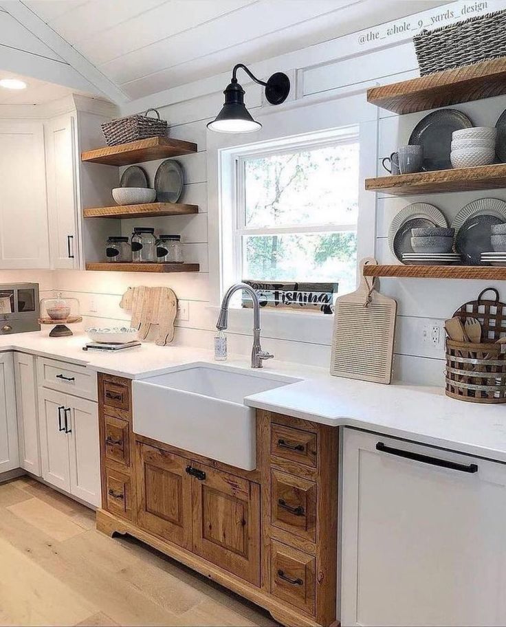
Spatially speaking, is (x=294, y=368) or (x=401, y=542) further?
(x=294, y=368)

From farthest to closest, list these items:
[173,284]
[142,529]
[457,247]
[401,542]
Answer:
[173,284], [142,529], [457,247], [401,542]

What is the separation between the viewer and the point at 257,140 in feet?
9.05

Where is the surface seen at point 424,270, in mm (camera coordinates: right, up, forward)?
(627, 157, 2012)

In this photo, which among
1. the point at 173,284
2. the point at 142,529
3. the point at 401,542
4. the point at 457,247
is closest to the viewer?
the point at 401,542

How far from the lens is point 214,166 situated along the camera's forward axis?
298 centimetres

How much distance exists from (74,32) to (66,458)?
2326 mm

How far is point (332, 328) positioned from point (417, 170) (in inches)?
32.6

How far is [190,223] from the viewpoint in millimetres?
3166

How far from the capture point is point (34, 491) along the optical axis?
3.27 meters

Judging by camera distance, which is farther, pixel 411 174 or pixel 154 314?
pixel 154 314

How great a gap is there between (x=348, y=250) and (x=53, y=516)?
2099mm

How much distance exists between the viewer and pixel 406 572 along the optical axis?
5.68ft

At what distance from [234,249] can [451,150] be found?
1.36 meters

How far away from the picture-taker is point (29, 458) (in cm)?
332

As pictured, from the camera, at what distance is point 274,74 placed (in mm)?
2639

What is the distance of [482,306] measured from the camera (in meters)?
2.14

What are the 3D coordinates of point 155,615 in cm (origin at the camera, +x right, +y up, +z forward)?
(-38, -118, 215)

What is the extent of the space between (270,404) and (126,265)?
1.56 meters

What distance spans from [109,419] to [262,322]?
0.90 meters

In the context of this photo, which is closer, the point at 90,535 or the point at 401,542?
the point at 401,542

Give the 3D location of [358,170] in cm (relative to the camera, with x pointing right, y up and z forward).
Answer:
(48, 65, 250)

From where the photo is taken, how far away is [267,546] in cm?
207
